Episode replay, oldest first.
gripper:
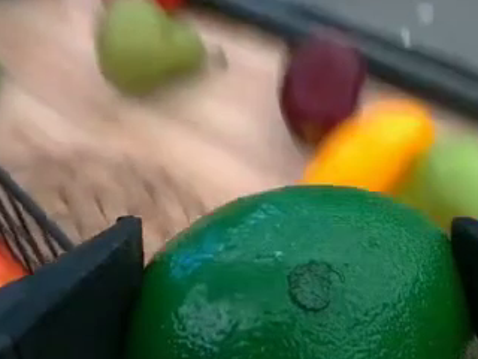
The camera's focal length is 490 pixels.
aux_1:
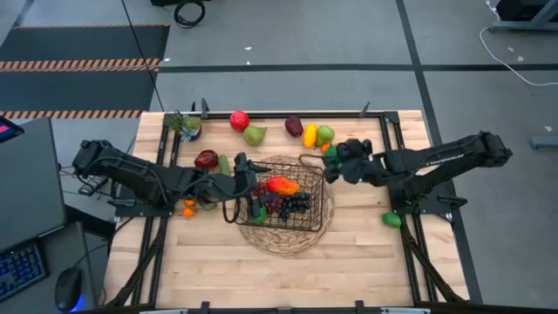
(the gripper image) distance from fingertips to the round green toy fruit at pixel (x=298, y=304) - 3 centimeters.
